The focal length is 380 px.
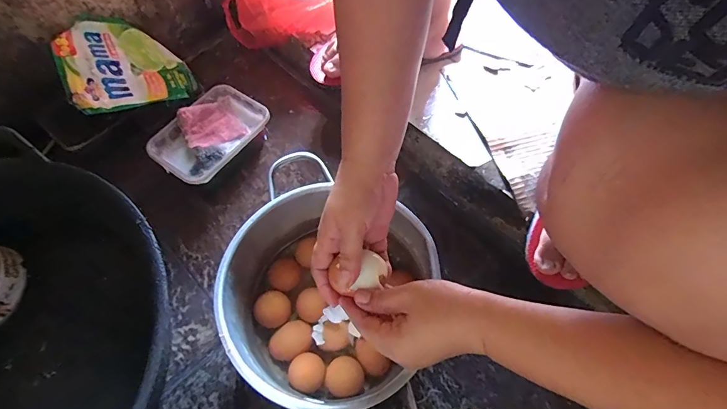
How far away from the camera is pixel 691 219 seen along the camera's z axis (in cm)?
15.8

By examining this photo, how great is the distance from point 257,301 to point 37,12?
20.75 inches

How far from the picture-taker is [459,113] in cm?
58.7

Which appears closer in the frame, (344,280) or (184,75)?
(344,280)

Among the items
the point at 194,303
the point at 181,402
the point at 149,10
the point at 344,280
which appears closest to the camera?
the point at 344,280

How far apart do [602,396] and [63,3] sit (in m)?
0.786

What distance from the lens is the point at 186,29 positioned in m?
0.703

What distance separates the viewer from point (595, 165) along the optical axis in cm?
20.0

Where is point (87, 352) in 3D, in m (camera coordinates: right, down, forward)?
(-0.367, 0.197, 0.498)

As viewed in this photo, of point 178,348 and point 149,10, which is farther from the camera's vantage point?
point 149,10

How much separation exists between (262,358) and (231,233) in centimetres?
19.9

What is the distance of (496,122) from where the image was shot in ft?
1.891

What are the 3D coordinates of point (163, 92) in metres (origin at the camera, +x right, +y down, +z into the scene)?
(-0.336, -0.187, 0.627)

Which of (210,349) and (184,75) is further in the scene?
(184,75)

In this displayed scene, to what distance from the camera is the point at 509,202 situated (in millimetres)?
518

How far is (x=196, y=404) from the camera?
46.1cm

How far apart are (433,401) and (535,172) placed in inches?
12.91

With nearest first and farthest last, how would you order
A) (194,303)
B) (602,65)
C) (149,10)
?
(602,65) → (194,303) → (149,10)

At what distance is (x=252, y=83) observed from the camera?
0.720 meters

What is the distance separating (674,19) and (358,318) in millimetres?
274

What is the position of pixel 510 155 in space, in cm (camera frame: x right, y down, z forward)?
(20.9, -7.0, 54.6)

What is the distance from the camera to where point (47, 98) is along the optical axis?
0.589m

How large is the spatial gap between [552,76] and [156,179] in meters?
0.671
